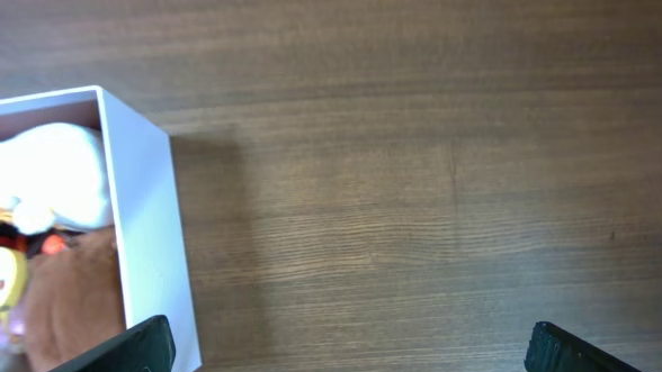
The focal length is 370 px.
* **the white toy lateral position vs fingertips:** Left: 7.4 inches
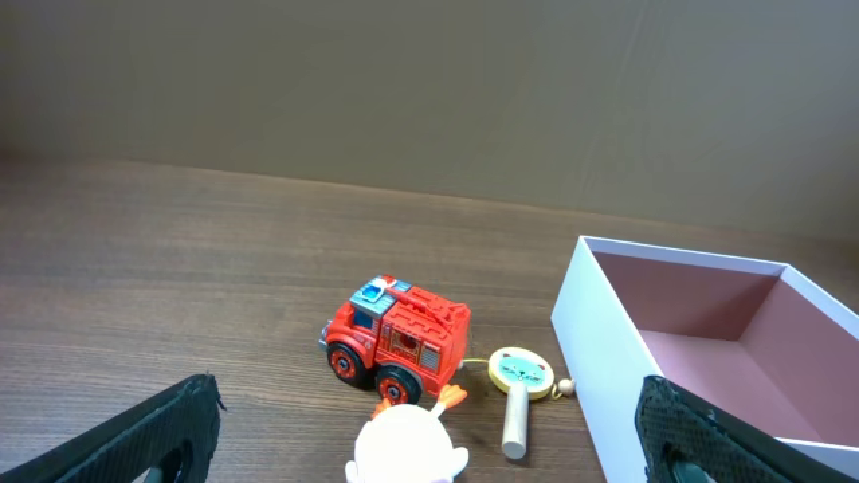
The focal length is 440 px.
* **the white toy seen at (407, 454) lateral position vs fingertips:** Left: 0.4 inches
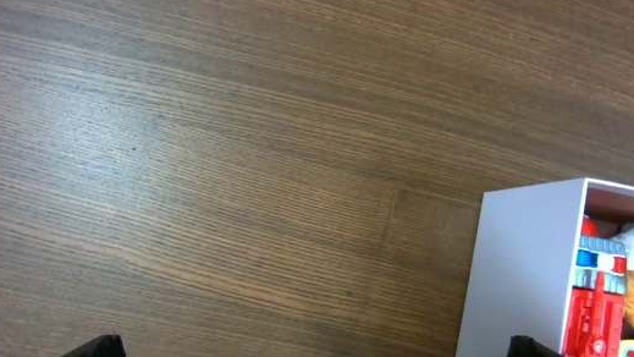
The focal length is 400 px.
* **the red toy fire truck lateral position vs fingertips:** Right: 5.8 inches
